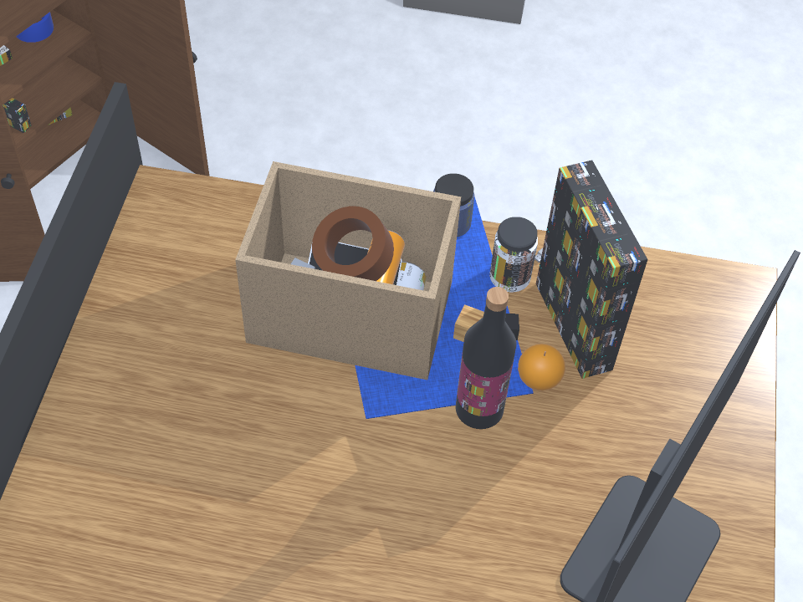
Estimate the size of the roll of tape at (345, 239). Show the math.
Real span ≈ 12.3 cm
Edge pixels: (314, 233), (393, 249)
Span in pixels = √((393 − 314)² + (249 − 233)²) = 81 px
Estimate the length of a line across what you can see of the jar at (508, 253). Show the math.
Real span ≈ 6.6 cm
Edge pixels: (493, 250), (533, 258)
Span in pixels = √((533 − 493)² + (258 − 250)²) = 41 px
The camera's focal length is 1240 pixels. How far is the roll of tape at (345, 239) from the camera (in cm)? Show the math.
Depth = focal length × real span / span in pixels = 1240 × 12.3 / 81 = 188.3 cm
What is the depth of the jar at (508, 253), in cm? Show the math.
Depth = focal length × real span / span in pixels = 1240 × 6.6 / 41 = 199.6 cm
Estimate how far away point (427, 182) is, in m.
3.10
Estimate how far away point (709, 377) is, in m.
1.99
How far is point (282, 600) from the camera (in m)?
1.75
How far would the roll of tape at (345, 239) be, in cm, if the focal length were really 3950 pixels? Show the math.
Depth = focal length × real span / span in pixels = 3950 × 12.3 / 81 = 599.8 cm
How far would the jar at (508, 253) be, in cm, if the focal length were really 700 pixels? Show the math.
Depth = focal length × real span / span in pixels = 700 × 6.6 / 41 = 112.7 cm
